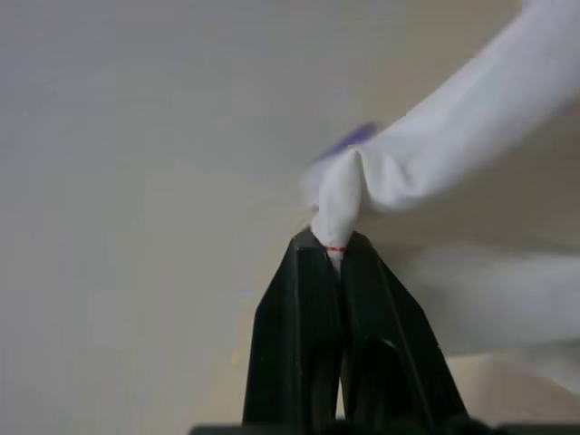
Could you estimate how far point x=312, y=271 is from the camera? Tell me briefly.
Roughly 7.1 cm.
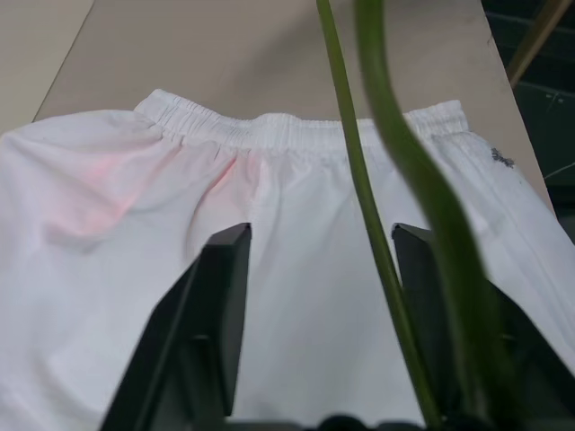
Could you estimate how far point x=346, y=292 is from the camera? Tell me briefly.
Roughly 19.4 cm.
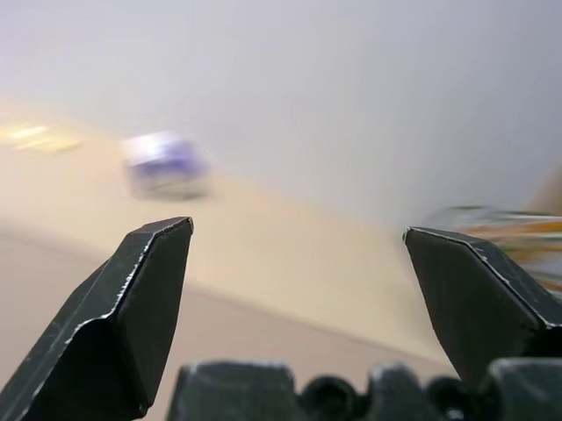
Could you estimate how far point x=434, y=285 is from the camera? Tell me briefly.
Roughly 8.9 cm.
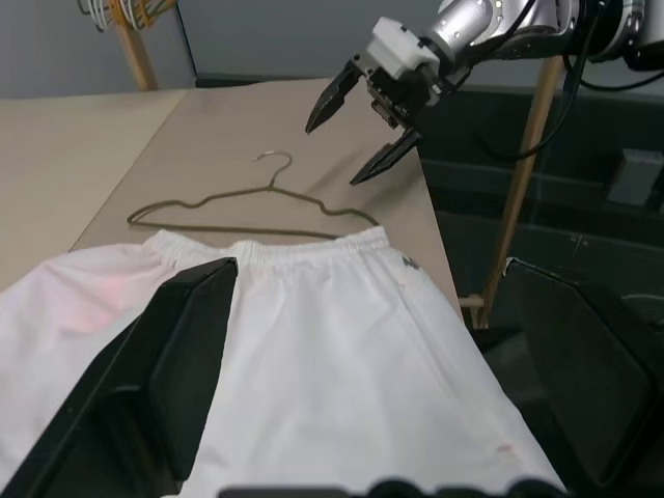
Could you estimate how far point x=459, y=347 is from the camera? Tell me briefly.
Roughly 28.5 cm.
